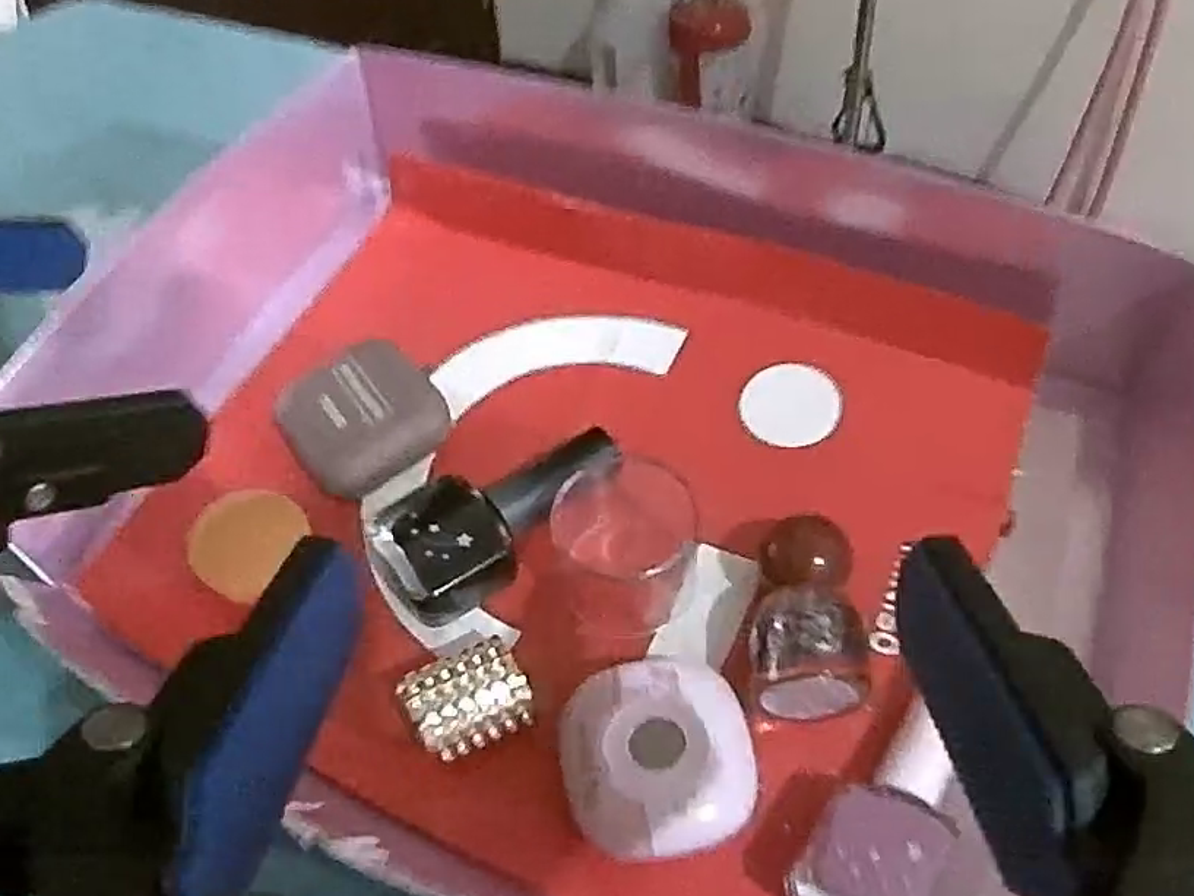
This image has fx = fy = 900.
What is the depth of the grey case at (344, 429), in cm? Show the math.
Physical size: about 4.9 cm
Endpoints: (299, 461), (427, 374)
Size in the image = sqrt((427 - 299)^2 + (461 - 374)^2) = 155 px
Distance = focal length * physical size / size in the image = 900 * 4.9 / 155 = 28.5 cm
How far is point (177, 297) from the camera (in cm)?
27.5
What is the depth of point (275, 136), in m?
0.299
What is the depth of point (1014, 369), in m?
0.272
